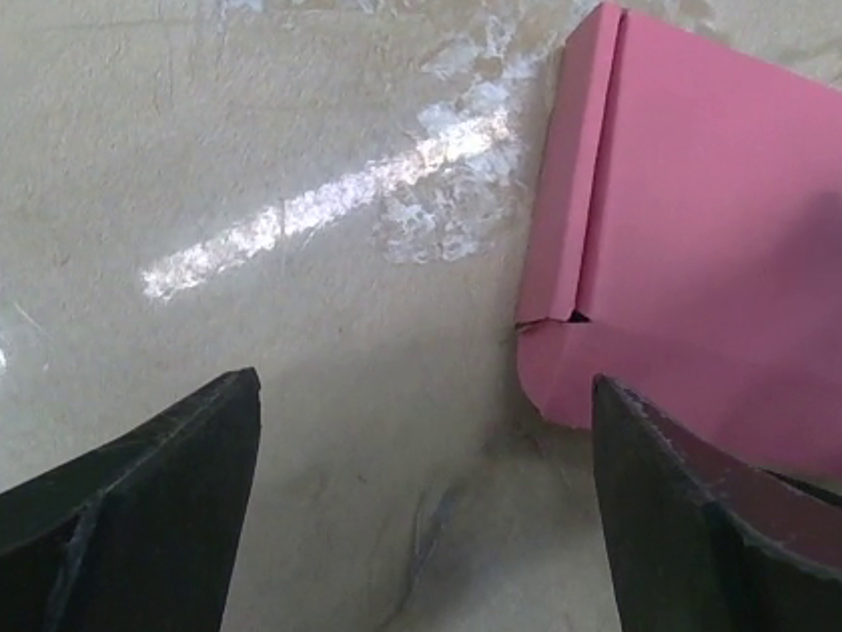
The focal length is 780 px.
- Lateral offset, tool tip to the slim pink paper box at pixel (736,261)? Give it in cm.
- 7.4 centimetres to the right.
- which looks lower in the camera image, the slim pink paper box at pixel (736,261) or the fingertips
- The fingertips.
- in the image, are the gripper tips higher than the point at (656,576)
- Yes.
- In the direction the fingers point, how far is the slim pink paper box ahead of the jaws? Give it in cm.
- 4.4 centimetres.
